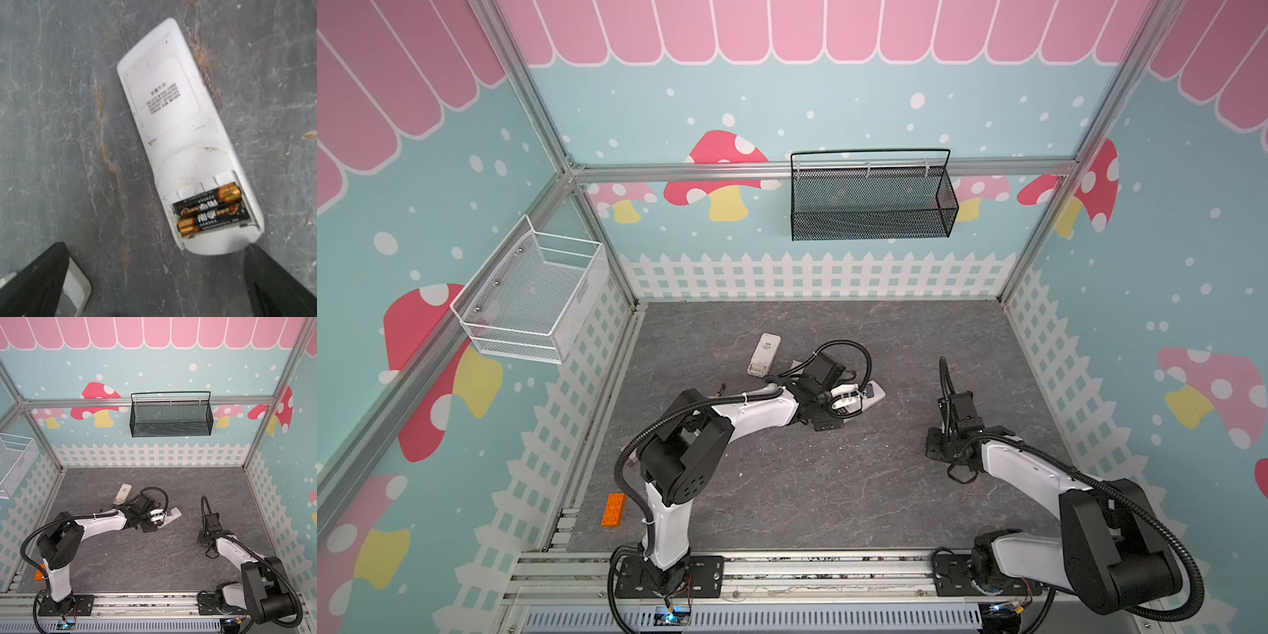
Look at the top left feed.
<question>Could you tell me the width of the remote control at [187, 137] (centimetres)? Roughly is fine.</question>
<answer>6</answer>
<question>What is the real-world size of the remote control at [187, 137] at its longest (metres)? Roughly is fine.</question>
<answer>0.15</answer>
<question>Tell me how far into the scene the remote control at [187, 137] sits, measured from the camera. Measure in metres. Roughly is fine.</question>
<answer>0.12</answer>
